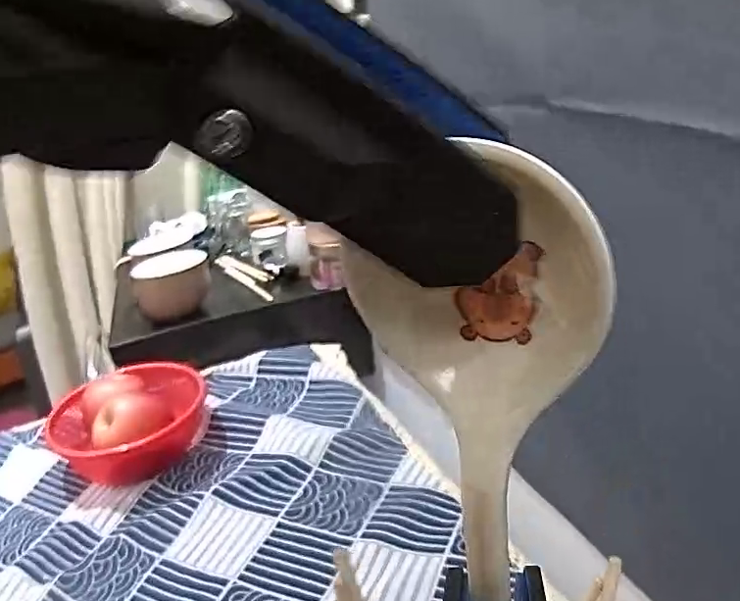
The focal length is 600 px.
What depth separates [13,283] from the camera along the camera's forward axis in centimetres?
225.0

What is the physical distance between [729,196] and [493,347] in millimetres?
225

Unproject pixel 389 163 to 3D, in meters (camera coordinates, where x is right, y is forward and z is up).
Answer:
(0.002, 0.074, 0.017)

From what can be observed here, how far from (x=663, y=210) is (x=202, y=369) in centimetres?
60.2

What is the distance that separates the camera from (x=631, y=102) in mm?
309

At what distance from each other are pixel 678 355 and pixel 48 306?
128.7cm

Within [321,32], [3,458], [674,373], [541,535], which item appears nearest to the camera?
[321,32]

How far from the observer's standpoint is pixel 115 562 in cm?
43.3

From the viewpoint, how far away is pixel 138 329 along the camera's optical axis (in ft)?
2.436

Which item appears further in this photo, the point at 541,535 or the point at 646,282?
the point at 541,535

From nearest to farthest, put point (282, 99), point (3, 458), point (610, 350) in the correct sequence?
1. point (282, 99)
2. point (610, 350)
3. point (3, 458)

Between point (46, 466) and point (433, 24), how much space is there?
0.585 metres

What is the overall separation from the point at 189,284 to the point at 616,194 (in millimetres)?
558

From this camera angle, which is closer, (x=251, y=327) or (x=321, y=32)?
(x=321, y=32)

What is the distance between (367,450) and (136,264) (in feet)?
1.593

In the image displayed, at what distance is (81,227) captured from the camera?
1.178 metres

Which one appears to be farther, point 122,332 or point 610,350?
point 122,332

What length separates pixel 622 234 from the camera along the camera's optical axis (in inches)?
13.08

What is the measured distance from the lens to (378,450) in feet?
1.830

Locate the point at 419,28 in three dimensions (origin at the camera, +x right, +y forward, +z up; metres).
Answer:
(0.036, 0.552, 0.269)

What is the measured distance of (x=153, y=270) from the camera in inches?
29.41

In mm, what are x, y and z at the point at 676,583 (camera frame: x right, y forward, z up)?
(192, 314, -175)

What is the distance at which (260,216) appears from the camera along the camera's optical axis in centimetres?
99.5
